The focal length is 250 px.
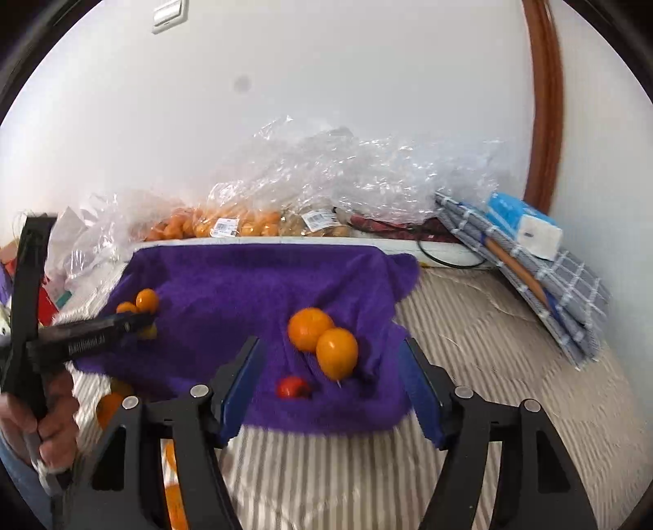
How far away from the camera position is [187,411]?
6.2 centimetres

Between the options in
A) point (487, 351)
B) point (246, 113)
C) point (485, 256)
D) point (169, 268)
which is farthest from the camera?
point (246, 113)

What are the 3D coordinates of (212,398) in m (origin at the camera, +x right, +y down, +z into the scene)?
(-0.040, 0.041, 0.071)

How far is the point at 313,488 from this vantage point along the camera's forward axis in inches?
4.88

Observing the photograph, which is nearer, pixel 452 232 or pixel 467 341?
pixel 467 341

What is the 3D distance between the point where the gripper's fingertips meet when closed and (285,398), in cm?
5.7

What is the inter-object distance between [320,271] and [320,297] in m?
0.05

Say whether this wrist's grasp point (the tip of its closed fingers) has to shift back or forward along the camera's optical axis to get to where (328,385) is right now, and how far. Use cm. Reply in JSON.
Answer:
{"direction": "forward", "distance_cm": 5.7}

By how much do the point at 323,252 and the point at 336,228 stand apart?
0.08 metres

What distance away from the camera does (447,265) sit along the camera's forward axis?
0.950 feet

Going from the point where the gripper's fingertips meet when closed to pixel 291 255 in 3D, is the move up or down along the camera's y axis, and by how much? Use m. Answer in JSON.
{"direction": "up", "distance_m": 0.063}

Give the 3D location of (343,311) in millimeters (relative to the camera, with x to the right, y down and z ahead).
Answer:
(12, 35, 254)

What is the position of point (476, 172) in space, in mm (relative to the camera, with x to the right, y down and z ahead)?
(276, -201, 393)

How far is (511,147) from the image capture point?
1.268 feet

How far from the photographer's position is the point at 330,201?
370mm

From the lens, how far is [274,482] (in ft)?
0.41

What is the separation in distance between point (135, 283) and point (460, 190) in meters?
0.54

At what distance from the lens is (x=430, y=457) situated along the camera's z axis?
0.452 feet

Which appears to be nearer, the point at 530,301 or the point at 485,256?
the point at 530,301

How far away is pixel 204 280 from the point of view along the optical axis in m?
0.30

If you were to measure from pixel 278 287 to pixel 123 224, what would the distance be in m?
0.30

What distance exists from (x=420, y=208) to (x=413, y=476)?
319mm

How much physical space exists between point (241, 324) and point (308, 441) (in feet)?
0.44

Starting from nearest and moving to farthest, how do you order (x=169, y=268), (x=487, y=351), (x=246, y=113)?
(x=487, y=351) → (x=169, y=268) → (x=246, y=113)

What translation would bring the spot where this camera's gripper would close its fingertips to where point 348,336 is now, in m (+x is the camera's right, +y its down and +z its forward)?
(0.011, 0.007, 0.053)

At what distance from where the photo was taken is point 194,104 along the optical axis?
34.5 cm

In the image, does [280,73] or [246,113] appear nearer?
[280,73]
